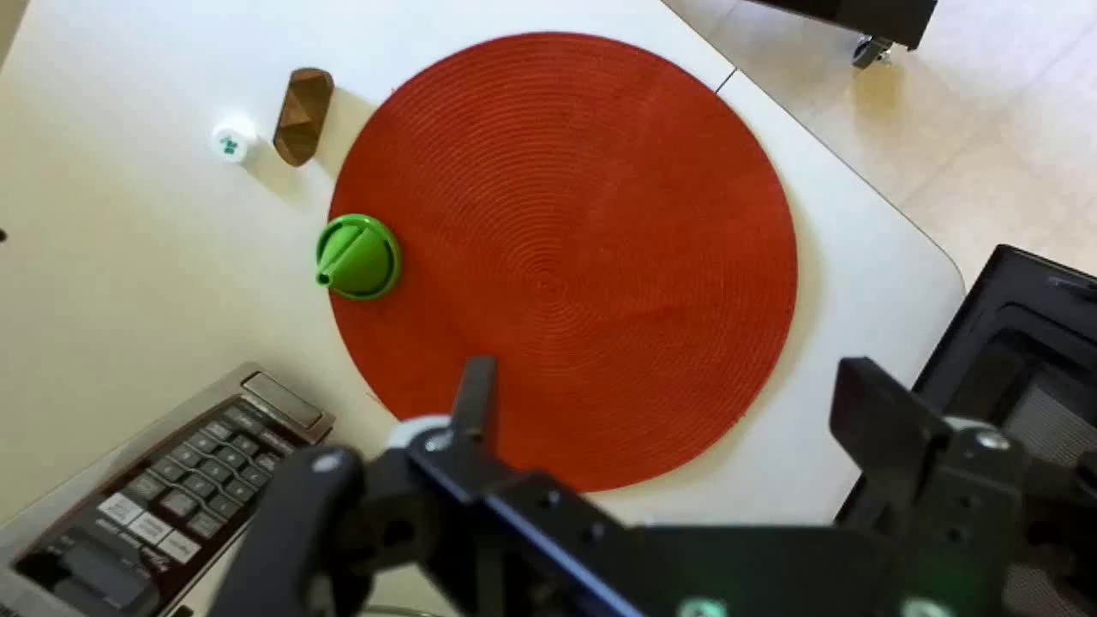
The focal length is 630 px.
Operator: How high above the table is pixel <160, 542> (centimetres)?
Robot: It's 20.8 cm up.
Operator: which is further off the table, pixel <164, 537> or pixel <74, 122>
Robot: It's pixel <164, 537>.
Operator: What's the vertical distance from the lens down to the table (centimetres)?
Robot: It's 47.8 cm up.
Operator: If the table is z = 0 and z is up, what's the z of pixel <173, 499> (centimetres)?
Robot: Its height is 18.0 cm.
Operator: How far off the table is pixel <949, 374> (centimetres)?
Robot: Its height is 1.9 cm.
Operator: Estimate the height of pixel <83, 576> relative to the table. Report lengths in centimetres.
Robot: Its height is 24.6 cm.
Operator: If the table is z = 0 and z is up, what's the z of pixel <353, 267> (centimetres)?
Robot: It's 4.9 cm up.
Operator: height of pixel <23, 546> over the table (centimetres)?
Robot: It's 24.7 cm up.
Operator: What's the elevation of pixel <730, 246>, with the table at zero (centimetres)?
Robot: It's 0.0 cm up.
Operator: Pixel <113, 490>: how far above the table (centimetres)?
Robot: It's 19.7 cm up.
